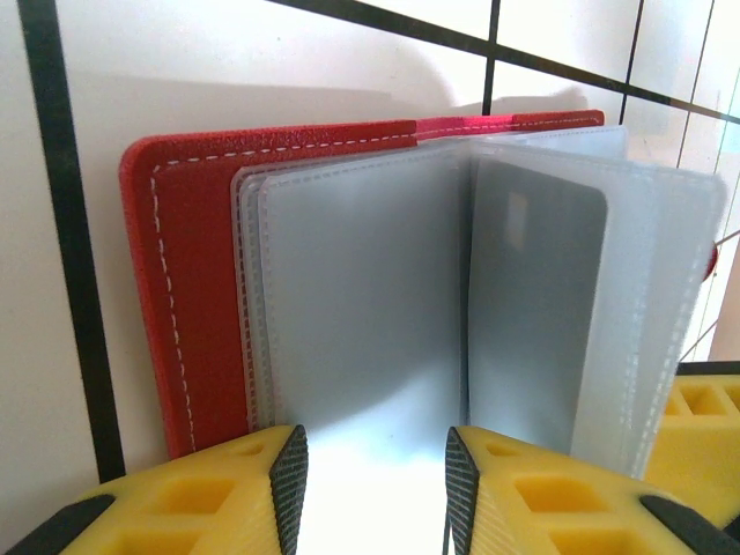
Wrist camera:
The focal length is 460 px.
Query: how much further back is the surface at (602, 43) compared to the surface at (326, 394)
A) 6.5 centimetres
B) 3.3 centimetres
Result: A
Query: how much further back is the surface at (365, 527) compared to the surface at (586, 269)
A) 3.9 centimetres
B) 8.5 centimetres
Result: A
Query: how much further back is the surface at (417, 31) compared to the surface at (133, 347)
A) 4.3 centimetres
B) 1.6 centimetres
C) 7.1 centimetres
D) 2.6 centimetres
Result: D
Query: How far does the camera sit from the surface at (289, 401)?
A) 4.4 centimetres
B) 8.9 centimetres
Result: B
